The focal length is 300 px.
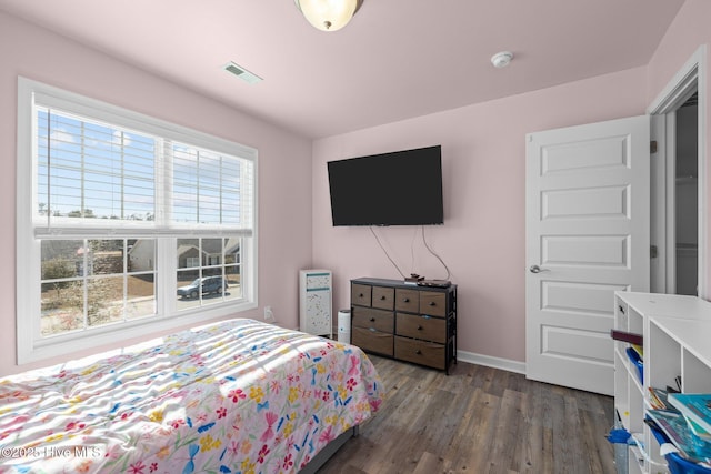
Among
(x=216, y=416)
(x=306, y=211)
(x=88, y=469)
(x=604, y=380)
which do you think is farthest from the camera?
(x=306, y=211)

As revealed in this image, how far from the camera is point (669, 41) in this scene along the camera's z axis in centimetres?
194

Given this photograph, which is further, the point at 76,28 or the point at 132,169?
the point at 132,169

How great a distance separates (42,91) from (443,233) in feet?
10.8

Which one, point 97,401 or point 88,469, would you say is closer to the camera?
point 88,469

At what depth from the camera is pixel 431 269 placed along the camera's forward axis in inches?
130

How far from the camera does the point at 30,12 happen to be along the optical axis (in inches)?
69.9

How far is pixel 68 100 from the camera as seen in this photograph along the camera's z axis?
2000 mm

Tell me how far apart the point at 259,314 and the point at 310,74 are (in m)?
2.45

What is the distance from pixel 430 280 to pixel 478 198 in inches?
37.9

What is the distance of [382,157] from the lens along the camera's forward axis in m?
3.28

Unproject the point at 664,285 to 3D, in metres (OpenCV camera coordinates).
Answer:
(2.28, 0.36, 2.23)

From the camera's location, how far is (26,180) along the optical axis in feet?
6.03

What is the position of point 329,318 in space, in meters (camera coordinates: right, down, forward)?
(-0.33, 1.02, 3.80)

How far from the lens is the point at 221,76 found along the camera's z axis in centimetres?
246

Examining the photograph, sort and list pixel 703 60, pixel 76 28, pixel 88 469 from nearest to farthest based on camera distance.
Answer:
1. pixel 88 469
2. pixel 703 60
3. pixel 76 28

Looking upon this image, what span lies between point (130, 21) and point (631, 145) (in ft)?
11.6

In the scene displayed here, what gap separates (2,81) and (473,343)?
4021 mm

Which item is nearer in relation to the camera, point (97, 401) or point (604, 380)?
point (97, 401)

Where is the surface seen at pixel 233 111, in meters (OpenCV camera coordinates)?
(-1.24, -1.28, 3.09)

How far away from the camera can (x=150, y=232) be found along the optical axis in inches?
96.5

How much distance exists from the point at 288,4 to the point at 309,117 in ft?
5.27

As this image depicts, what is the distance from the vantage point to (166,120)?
8.31ft
